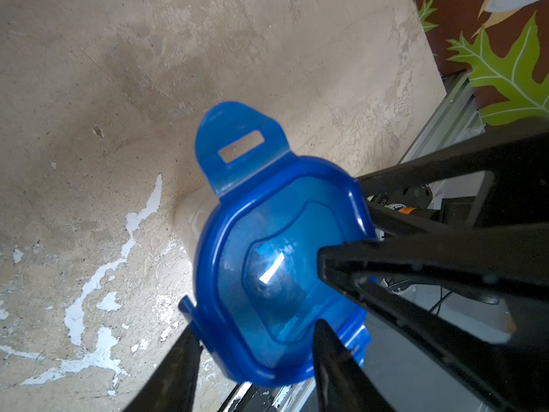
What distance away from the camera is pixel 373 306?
0.087 meters

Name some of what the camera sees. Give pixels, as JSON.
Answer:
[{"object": "clear tumbler", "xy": [190, 228]}]

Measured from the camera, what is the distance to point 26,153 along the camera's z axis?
5.87 inches

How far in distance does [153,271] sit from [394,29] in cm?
41.4

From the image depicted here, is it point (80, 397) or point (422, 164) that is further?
point (80, 397)

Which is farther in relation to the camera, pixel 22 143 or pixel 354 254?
pixel 22 143

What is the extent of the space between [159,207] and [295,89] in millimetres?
185

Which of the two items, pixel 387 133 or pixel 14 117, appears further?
pixel 387 133

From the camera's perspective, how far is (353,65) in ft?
0.978

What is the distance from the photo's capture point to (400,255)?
7.2 centimetres

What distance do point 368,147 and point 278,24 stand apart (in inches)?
7.02

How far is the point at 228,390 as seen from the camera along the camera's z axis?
0.239 metres

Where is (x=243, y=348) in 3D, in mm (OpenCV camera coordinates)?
(-11, 47, 81)

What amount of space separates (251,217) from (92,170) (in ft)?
0.536

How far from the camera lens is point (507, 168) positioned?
9.7cm

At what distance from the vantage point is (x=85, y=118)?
0.542 ft

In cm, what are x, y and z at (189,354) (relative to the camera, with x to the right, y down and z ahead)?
(-2.8, 4.6, 7.4)

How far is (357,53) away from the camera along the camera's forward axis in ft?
0.985
